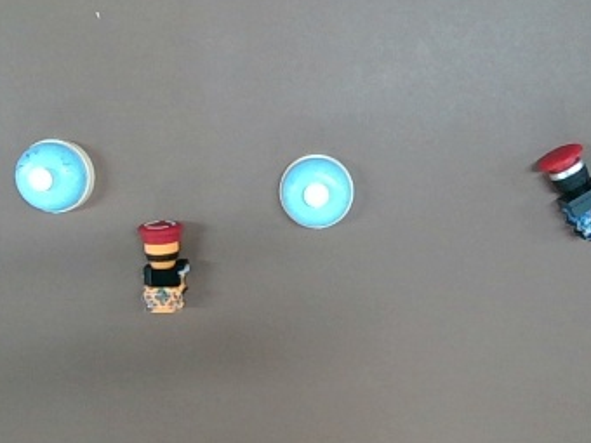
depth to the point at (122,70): 59cm
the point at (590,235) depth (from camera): 57cm
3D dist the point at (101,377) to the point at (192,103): 27cm
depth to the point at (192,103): 59cm
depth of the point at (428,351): 61cm
